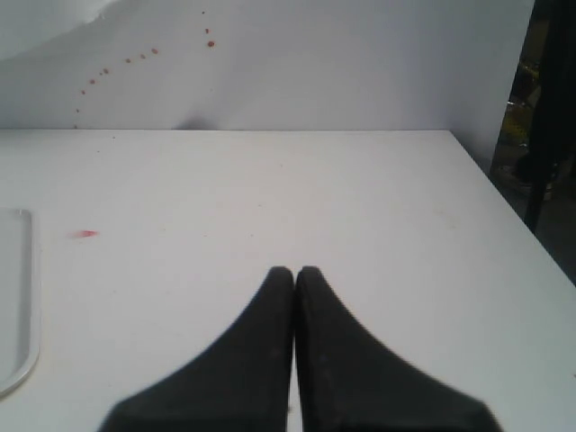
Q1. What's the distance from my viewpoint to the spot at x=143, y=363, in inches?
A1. 13 in.

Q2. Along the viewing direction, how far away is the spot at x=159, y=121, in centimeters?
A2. Estimated at 74 cm.

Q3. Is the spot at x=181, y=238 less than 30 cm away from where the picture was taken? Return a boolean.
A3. False

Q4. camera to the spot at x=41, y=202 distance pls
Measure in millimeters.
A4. It's roughly 535 mm from the lens.

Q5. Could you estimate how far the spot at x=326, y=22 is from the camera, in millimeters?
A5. Maybe 651 mm.

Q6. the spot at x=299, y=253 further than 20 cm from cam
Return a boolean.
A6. True

